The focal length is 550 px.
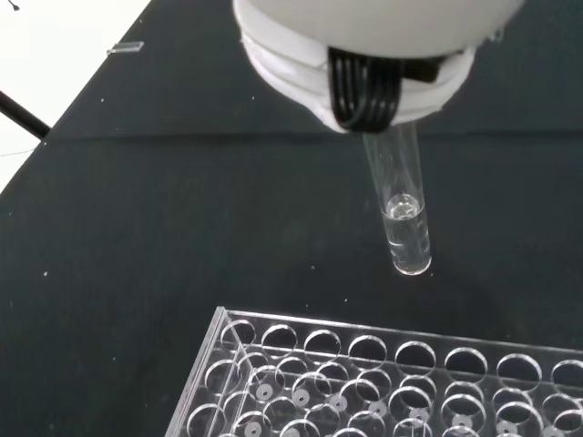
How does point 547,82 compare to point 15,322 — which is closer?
point 15,322

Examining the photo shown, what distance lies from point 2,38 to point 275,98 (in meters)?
2.50

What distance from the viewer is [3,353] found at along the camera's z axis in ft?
1.34

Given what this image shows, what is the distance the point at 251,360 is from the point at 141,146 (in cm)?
30.4

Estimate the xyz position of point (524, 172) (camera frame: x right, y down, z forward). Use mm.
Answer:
(183, -37, 446)

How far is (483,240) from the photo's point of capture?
406mm

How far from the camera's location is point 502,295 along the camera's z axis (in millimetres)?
373

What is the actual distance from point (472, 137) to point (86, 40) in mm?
2301

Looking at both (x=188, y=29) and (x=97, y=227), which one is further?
(x=188, y=29)

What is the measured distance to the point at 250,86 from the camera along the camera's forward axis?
0.60 m

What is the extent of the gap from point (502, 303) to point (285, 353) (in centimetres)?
15.0

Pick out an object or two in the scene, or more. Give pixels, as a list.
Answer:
- test tube (402, 213)

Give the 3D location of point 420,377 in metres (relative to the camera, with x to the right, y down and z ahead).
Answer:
(0.072, 0.090, 0.319)

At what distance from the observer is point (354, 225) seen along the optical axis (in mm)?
438

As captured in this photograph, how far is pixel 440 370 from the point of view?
319 mm

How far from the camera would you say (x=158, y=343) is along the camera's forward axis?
39.3 centimetres

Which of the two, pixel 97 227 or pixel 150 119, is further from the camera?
pixel 150 119

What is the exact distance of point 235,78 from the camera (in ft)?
2.02
